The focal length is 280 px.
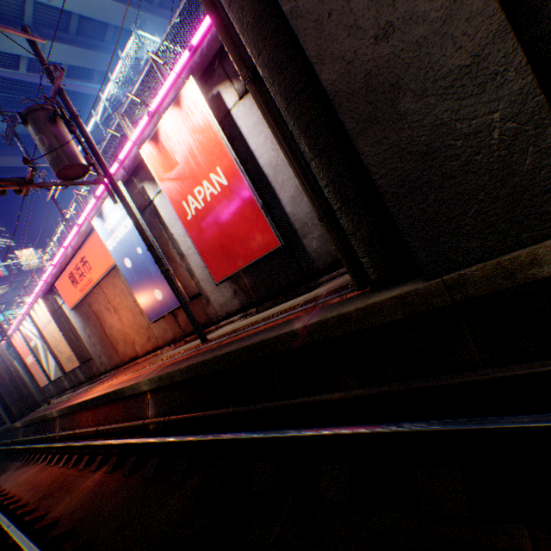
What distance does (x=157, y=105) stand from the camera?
27.2 ft

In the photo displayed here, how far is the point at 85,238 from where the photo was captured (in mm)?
11836

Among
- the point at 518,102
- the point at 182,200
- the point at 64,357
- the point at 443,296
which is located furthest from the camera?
the point at 64,357

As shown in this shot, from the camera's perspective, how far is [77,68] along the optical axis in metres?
31.0

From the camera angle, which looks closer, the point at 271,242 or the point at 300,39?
the point at 300,39

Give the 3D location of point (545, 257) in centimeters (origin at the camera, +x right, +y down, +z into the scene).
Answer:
(261, -17, 266)

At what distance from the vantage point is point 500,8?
2.58 m

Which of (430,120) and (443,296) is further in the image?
(443,296)

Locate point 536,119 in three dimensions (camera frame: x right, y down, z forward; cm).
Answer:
(231, -138, 243)

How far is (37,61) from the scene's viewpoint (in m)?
28.2

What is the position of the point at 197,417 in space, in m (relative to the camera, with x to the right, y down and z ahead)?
(-1.70, 3.08, 6.00)

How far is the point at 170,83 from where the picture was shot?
7.81 metres

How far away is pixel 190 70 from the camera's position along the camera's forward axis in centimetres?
677

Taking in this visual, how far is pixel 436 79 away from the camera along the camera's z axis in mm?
2676

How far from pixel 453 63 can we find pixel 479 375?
3084 millimetres

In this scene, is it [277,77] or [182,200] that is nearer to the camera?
[277,77]

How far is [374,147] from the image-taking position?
3123 mm

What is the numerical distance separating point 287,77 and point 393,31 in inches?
56.5

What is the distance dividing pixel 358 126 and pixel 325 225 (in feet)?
5.26

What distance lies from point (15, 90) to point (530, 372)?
1886 inches

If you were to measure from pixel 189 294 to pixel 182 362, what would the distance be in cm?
326

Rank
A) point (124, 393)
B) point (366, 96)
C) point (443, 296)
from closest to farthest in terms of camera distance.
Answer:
1. point (366, 96)
2. point (443, 296)
3. point (124, 393)

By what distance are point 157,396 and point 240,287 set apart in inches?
149
